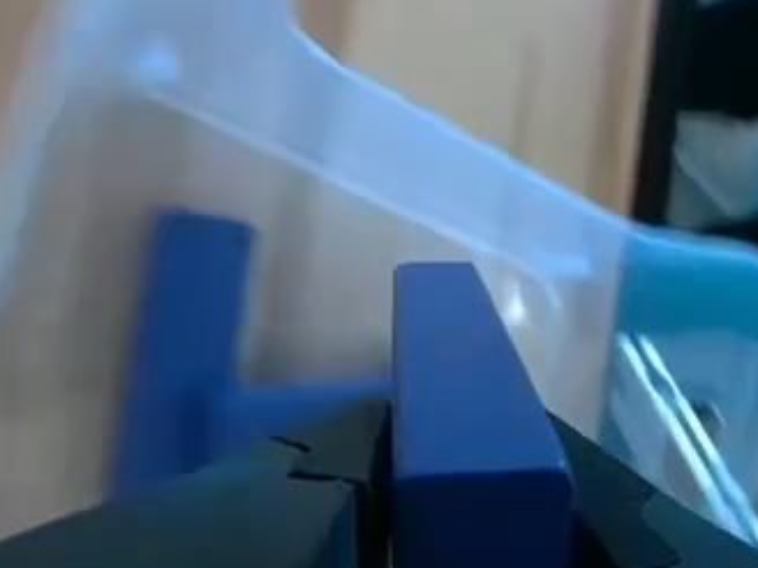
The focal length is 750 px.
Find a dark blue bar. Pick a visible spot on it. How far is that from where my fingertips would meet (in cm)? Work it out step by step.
Where the fingertips would meet: pixel (437, 436), depth ≈ 11.0 cm
Dark blue bar: pixel (472, 490), depth ≈ 6.7 cm
Ahead = object depth - fingertip depth = 6.7 - 11.0 = -4.3 cm
Right of the fingertips ≈ -0.1 cm
Down from the fingertips ≈ -0.3 cm
Total distance = √(ahead² + right² + down²) = √((-4.3)² + (-0.1)² + (-0.3)²) = 4.3 cm
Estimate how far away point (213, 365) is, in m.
0.200
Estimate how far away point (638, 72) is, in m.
0.282
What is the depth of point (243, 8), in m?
0.201
